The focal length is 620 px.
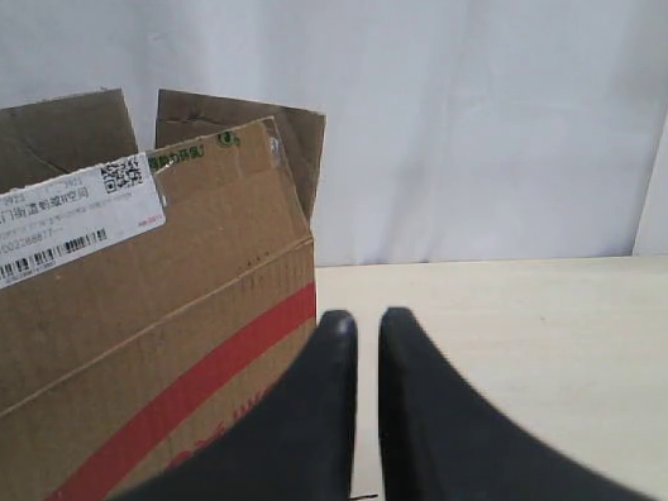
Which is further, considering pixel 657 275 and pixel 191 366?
pixel 657 275

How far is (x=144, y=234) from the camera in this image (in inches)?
10.01

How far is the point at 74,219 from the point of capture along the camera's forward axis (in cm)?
22.9

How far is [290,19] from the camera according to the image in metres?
0.597

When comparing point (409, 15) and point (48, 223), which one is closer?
point (48, 223)

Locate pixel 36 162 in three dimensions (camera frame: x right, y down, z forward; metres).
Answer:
(-0.170, -0.051, 0.361)

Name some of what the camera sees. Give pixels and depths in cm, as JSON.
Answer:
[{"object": "white label", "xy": [44, 229], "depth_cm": 22.0}, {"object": "box", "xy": [134, 351], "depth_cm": 25.6}]

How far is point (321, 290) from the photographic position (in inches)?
26.45

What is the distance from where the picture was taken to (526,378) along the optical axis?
52.0 cm

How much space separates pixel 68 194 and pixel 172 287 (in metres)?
0.061

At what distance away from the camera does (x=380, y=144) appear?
25.92 inches

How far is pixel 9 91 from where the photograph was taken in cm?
62.4

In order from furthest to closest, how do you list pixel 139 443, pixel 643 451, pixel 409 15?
pixel 409 15, pixel 643 451, pixel 139 443

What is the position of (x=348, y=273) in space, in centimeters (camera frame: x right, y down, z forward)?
(1.6, 2.6, 70.4)

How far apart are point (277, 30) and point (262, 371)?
387mm

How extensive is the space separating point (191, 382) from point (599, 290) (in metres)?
0.500

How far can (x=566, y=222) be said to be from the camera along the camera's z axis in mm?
709
